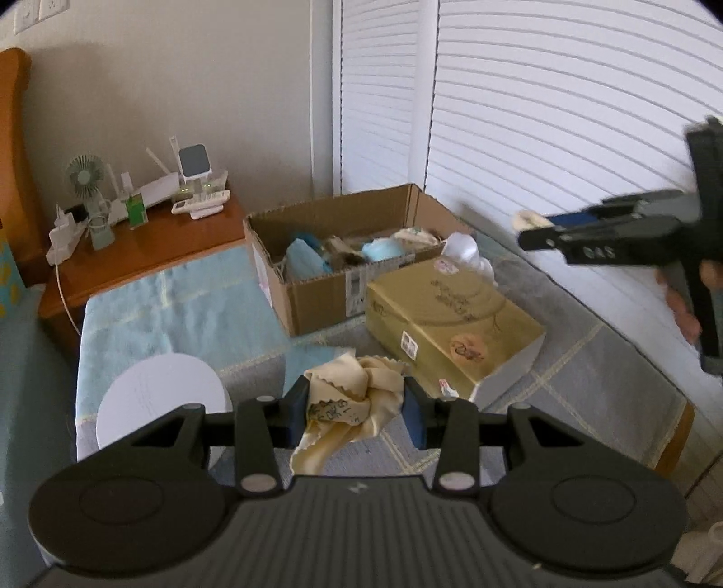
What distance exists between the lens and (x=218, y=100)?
0.725m

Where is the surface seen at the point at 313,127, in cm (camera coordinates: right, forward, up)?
(-13.0, 89.4, 52.2)

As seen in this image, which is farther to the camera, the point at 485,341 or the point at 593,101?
the point at 593,101

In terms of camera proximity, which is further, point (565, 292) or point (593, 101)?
point (565, 292)

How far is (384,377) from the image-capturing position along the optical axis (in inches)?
5.34

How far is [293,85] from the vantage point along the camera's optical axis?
0.799 meters

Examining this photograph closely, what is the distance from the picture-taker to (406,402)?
0.127 metres

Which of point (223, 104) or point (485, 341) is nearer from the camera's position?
point (485, 341)

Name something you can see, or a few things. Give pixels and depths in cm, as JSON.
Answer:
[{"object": "crumpled pale-yellow cloth", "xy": [353, 398], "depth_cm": 13.1}]

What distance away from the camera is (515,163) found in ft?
1.328

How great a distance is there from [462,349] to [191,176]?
65.4cm

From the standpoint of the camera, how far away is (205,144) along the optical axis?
0.779 metres

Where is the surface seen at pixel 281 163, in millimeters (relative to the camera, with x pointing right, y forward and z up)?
(-226, 931, 420)

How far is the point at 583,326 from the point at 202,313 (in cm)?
43.2

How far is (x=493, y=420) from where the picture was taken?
9.3 cm

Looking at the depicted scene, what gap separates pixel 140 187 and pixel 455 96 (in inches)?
30.16

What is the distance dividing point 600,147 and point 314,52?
0.807 metres

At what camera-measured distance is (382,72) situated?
0.623 metres
